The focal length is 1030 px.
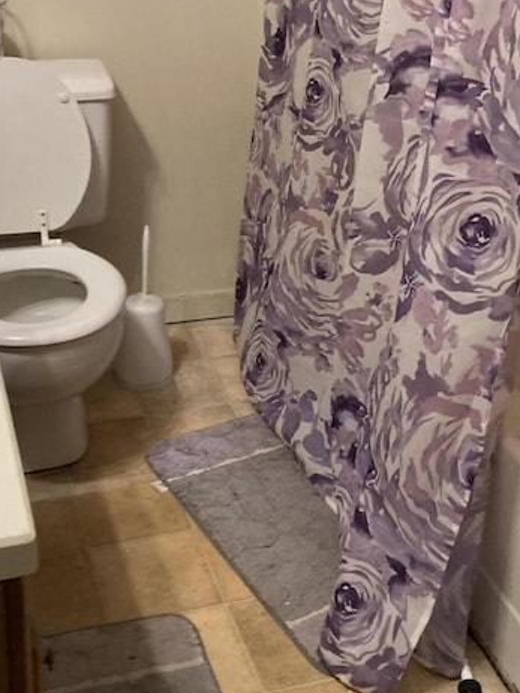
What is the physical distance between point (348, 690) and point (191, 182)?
132 cm

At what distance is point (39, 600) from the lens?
1.87 m

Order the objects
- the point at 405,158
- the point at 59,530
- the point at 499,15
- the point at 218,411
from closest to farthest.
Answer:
the point at 499,15
the point at 405,158
the point at 59,530
the point at 218,411

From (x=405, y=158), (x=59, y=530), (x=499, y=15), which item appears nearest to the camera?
(x=499, y=15)

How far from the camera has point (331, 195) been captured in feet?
6.53

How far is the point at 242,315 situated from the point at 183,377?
209 mm

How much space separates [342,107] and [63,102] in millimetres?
658

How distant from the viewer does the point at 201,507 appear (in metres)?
2.12

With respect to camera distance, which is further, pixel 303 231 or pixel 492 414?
pixel 303 231

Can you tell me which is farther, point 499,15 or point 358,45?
point 358,45

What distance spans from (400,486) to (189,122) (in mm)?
1228

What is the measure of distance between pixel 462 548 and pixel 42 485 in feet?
3.00

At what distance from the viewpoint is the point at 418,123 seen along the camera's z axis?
5.13 feet

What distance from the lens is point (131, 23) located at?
2.34 m

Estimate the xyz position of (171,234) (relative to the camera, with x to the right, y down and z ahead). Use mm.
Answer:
(-228, -289, 2629)

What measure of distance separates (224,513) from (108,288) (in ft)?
1.68

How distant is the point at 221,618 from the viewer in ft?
6.16

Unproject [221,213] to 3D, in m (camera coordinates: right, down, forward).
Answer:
(-0.10, -0.35, 2.65)

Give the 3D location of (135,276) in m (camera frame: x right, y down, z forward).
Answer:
(-0.32, -0.18, 2.64)

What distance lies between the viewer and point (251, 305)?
96.1 inches

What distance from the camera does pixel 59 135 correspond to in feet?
7.23

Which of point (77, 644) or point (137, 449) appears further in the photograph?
point (137, 449)

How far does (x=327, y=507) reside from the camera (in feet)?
6.96
